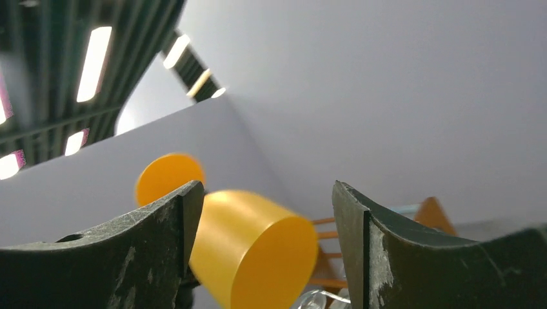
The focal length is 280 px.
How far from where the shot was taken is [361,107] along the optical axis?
0.75 meters

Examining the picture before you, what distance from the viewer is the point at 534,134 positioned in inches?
20.69

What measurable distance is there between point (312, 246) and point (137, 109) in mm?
1460

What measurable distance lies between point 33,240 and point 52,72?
7.709 ft

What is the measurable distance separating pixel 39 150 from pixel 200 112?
3391 mm

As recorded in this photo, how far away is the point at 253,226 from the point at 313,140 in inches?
30.22

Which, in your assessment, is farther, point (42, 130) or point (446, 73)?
point (42, 130)

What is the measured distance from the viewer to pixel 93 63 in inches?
97.53

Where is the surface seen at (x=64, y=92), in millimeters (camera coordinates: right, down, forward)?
(-2093, -595, 2701)

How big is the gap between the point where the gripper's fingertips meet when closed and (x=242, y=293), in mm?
67

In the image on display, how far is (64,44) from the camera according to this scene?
220.4 cm

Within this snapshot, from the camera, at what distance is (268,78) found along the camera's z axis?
0.94 metres

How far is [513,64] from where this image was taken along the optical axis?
0.50 m

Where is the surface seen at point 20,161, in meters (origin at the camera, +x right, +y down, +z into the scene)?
(-3.018, 0.102, 3.242)

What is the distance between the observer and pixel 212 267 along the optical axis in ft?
0.58

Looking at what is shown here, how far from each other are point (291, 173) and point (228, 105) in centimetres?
37.4

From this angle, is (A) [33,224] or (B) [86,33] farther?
(B) [86,33]

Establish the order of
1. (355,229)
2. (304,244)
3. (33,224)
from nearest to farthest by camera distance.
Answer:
1. (355,229)
2. (304,244)
3. (33,224)

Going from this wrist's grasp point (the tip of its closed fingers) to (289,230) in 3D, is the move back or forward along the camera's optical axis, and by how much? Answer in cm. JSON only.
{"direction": "forward", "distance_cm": 2.7}

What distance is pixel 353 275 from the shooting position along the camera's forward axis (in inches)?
4.20

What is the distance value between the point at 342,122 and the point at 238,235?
2.276 feet

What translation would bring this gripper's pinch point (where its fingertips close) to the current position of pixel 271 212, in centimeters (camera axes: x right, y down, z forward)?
(0.1, 1.9, 3.2)

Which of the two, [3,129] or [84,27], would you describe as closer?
[84,27]

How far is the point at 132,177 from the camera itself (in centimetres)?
86.1

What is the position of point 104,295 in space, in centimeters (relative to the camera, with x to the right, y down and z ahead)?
(-4.1, 3.4, 6.6)

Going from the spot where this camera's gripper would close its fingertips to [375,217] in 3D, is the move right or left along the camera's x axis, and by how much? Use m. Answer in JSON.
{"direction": "right", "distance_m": 0.037}

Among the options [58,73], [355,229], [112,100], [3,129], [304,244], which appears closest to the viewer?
[355,229]
